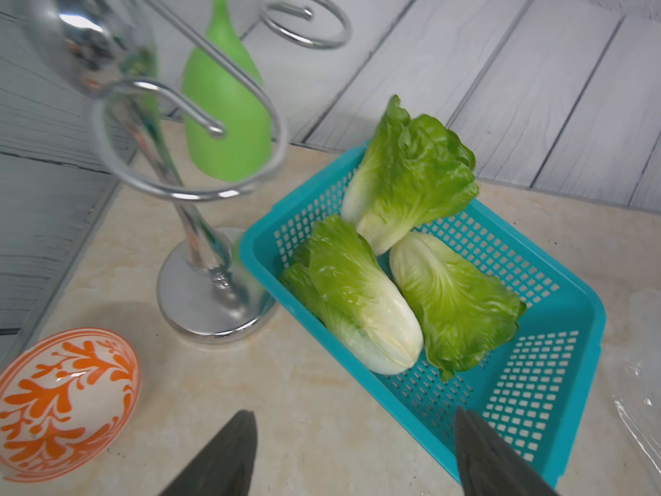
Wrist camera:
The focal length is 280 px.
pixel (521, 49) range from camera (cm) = 38.2
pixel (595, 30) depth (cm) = 35.6
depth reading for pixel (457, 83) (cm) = 41.7
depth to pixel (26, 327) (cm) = 34.0
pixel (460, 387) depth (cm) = 33.3
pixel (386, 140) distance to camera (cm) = 30.1
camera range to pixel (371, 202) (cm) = 33.2
